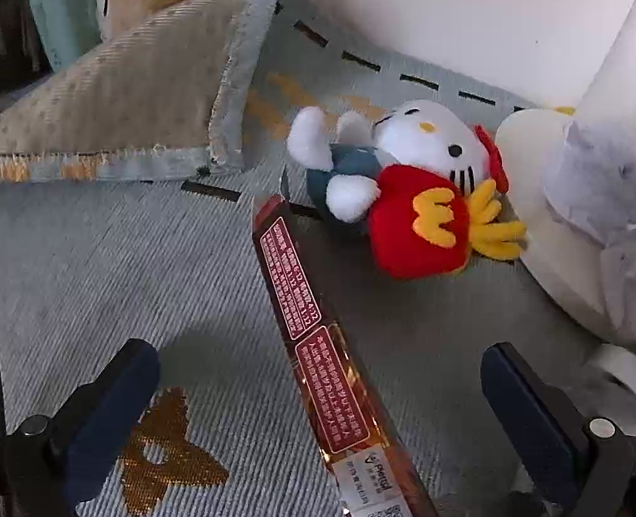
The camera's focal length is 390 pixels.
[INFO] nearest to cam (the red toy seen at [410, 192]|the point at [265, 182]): red toy seen at [410, 192]
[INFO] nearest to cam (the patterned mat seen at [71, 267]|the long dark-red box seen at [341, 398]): long dark-red box
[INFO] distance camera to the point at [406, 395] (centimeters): 11.4
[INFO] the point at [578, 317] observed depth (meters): 0.127
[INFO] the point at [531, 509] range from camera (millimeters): 92
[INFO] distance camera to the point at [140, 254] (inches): 5.2
